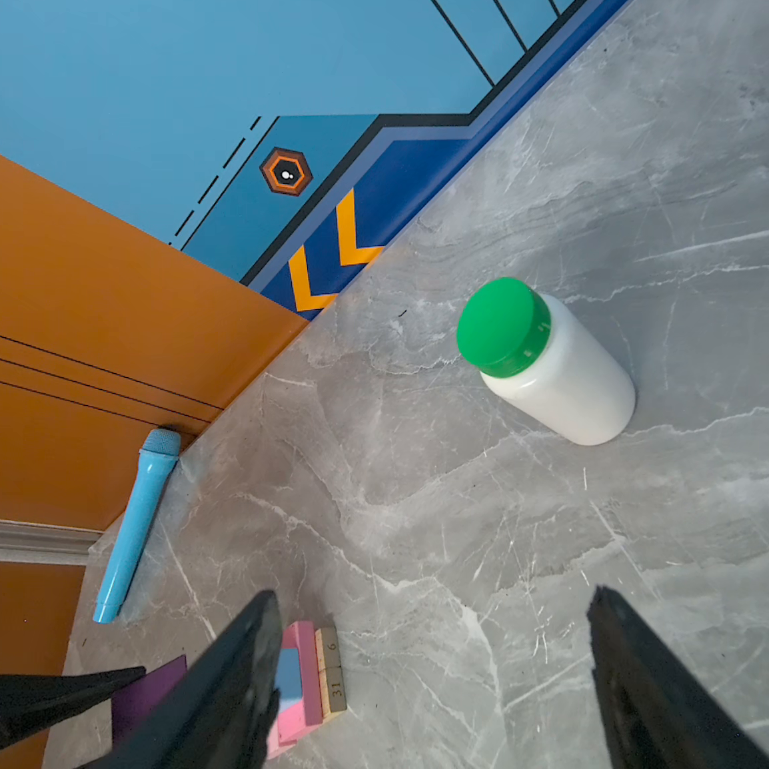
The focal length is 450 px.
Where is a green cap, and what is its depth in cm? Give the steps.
Location: (505, 320)
Edges: (476, 366), (531, 290)
Apparent span = √((531 - 476)² + (366 - 290)²) = 94 px
Real span ≈ 3.7 cm
Distance from the camera = focal length × real span / apparent span = 450 × 3.7 / 94 = 17.7 cm
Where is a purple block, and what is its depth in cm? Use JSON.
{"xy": [136, 700], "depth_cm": 24.5}
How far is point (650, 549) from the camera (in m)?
0.219
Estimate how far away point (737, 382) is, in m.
0.219
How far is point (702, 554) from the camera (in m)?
0.205
